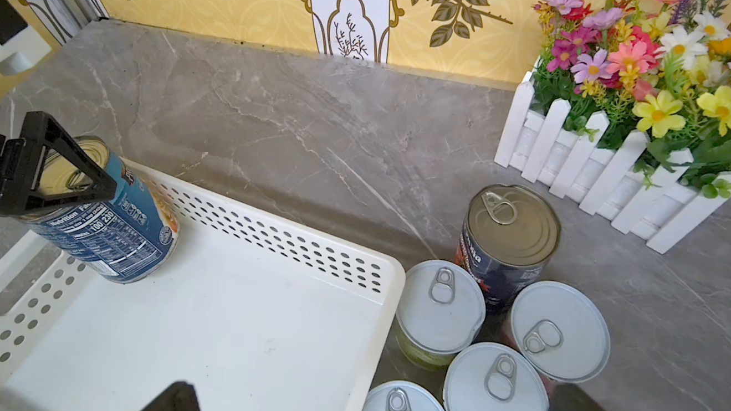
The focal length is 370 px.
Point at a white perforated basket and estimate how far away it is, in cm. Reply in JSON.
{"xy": [260, 317], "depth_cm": 37.4}
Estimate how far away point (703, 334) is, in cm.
35.4
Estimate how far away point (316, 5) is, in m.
0.580
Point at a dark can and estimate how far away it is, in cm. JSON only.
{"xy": [511, 230], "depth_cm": 29.9}
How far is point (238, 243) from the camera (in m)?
0.418
